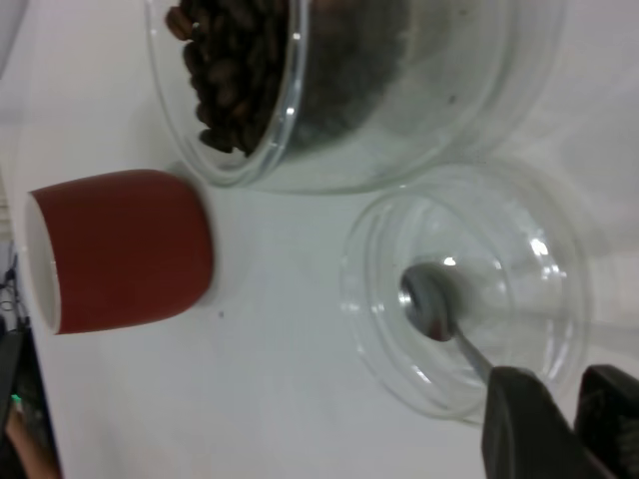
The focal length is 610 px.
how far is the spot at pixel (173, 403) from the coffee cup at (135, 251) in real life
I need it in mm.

191 millimeters

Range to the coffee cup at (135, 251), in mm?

323 millimeters

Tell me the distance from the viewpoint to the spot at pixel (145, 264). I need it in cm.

32.7 centimeters

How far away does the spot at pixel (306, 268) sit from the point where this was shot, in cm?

28.9 centimeters

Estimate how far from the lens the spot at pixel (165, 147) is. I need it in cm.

38.9 centimeters

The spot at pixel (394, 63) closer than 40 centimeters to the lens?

Yes

